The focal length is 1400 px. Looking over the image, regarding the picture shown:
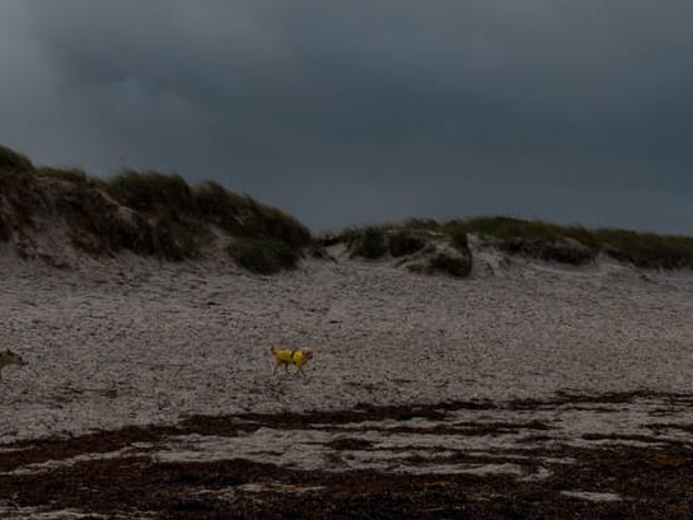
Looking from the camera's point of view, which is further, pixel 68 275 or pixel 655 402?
pixel 68 275

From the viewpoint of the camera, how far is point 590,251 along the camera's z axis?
96.3 ft

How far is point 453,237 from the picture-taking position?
2770cm

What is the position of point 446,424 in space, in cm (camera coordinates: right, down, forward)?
(89, 147, 1290)

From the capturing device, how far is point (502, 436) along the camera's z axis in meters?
12.1

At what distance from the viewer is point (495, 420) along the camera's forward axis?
13.3 m

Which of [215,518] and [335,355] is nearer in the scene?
[215,518]

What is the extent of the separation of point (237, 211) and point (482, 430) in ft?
46.7

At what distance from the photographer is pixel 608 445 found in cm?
1183

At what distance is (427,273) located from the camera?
26.3 m

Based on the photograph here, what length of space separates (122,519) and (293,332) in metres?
11.6

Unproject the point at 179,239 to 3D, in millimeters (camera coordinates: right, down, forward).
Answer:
(-2918, -354, 24458)

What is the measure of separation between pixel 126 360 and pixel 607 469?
6.67 meters

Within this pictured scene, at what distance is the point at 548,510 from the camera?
862cm

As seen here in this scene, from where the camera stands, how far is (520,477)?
9862mm

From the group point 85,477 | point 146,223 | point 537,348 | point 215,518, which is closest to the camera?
point 215,518

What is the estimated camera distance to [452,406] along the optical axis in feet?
47.1

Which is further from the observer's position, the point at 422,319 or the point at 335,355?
the point at 422,319

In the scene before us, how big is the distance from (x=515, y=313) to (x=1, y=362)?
1214 cm

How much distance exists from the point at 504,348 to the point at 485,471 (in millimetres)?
9524

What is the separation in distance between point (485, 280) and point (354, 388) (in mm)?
12029

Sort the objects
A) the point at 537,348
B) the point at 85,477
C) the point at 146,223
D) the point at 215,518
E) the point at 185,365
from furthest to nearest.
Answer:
the point at 146,223
the point at 537,348
the point at 185,365
the point at 85,477
the point at 215,518

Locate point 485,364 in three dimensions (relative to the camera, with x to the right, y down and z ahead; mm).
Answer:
(1717, 1288, 17855)
